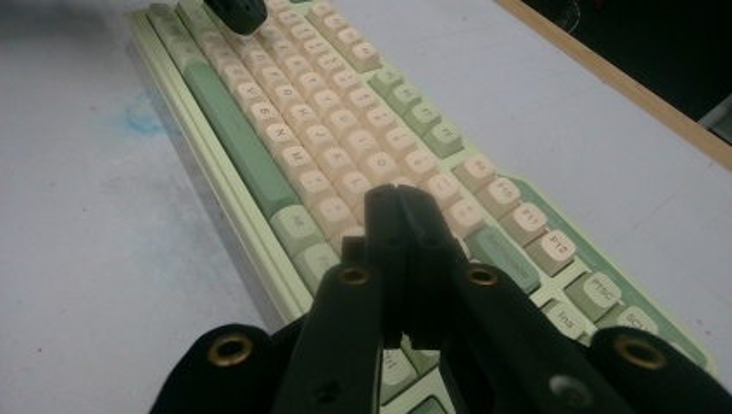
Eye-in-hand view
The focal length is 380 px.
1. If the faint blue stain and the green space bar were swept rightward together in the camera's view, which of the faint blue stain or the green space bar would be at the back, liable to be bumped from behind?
The faint blue stain.
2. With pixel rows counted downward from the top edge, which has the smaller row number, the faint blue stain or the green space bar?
The faint blue stain.
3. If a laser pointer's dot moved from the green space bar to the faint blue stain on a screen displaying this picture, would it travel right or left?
Left.
